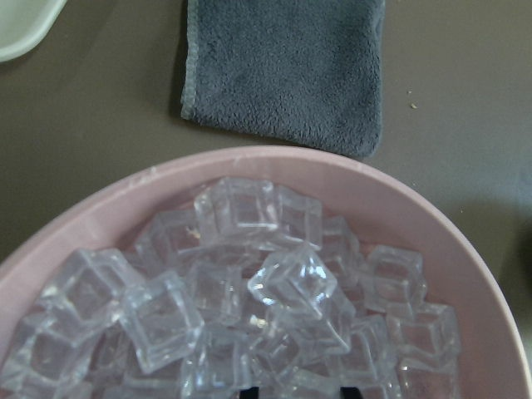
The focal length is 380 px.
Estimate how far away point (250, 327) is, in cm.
15.0
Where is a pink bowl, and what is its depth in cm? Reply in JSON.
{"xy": [386, 212], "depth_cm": 15.3}
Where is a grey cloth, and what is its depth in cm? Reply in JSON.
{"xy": [287, 70], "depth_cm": 22.7}
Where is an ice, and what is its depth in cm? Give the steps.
Location: (161, 320)
Edge pixels: (143, 284), (179, 358)
Apparent size = sqrt((179 - 143)^2 + (358 - 284)^2) = 82 px
Actual size: about 2.9 cm
Distance from the camera = focal length * actual size / apparent size = 380 * 2.9 / 82 = 13.4 cm
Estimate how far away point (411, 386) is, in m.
0.166
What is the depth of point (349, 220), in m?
0.165
